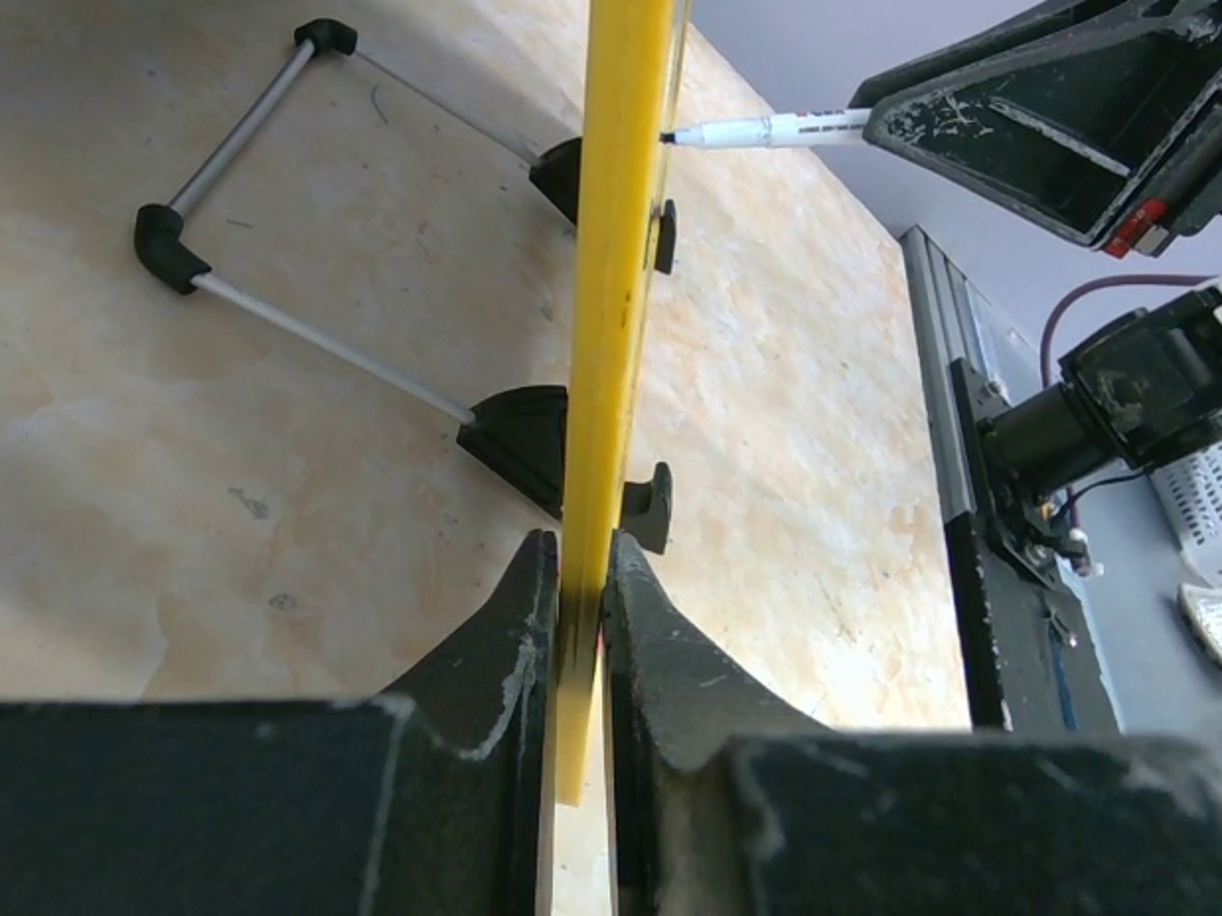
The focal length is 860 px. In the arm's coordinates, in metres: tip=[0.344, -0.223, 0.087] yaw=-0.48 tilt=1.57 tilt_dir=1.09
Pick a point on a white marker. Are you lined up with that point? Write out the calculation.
White marker: at (830, 127)
Going straight down, the gripper lands at: (386, 702)
Offset right in the picture ≈ 0.068 m
Offset up in the picture ≈ 0.160 m
Picture right, in the arm's axes = (cos(yaw), sin(yaw)) = (cos(-0.48), sin(-0.48)) = (0.887, -0.462)
Picture up, in the arm's axes = (-sin(yaw), cos(yaw)) = (0.462, 0.887)
Move = offset right * picture right + offset up * picture up = 0.068 * (0.887, -0.462) + 0.160 * (0.462, 0.887) = (0.134, 0.111) m
Goal = tip + move = (0.344, -0.223) + (0.134, 0.111) = (0.478, -0.112) m
Distance to move = sqrt(0.134^2 + 0.111^2) = 0.174 m
Lined up (within 0.02 m)? 0.174 >= 0.02, so no
